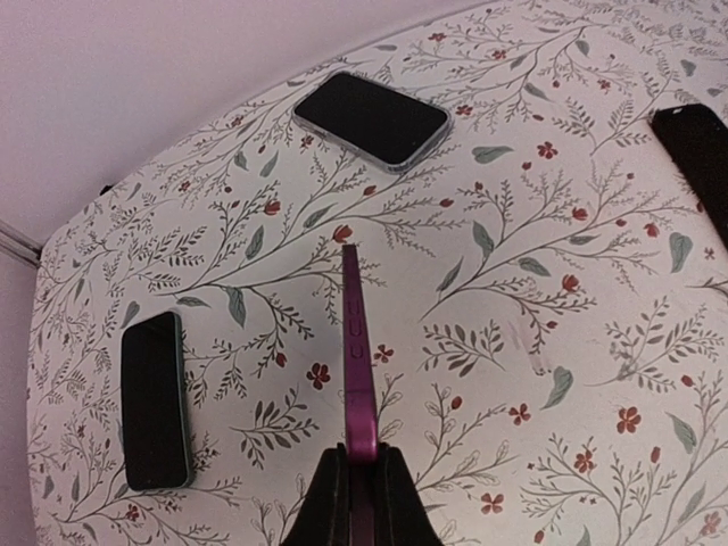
What's the distance from my viewpoint to point (259,82)?
Answer: 41.9 cm
Estimate how far from the lens point (350,354) is.
Answer: 10.5 cm
what is distance of point (120,433) to the camera
Answer: 27.5 cm
